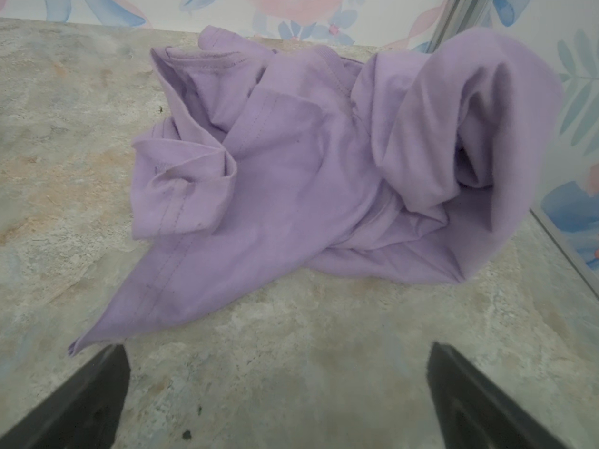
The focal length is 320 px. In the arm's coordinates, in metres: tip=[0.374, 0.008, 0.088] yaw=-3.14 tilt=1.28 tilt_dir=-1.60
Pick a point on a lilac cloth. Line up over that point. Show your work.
Lilac cloth: pixel (319, 161)
Where the gripper would land: (256, 426)
Gap right in the image ≈ 0.032 m
Gap up in the image ≈ 0.128 m
Image right, in the arm's axes = (cos(yaw), sin(yaw)) = (cos(-3.14), sin(-3.14)) = (-1.000, -0.002)
Image up, in the arm's axes = (-sin(yaw), cos(yaw)) = (0.002, -1.000)
Move = gap right × image right + gap up × image up = 0.032 × (-1.000, -0.002) + 0.128 × (0.002, -1.000) = (-0.032, -0.128) m
New position = tip + move = (0.374, 0.008) + (-0.032, -0.128) = (0.342, -0.120) m
Distance to move = √((-0.032)² + (-0.128)²) = 0.132 m
Lined up to begin with (within 0.02 m)? 0.132 ≥ 0.02, so no
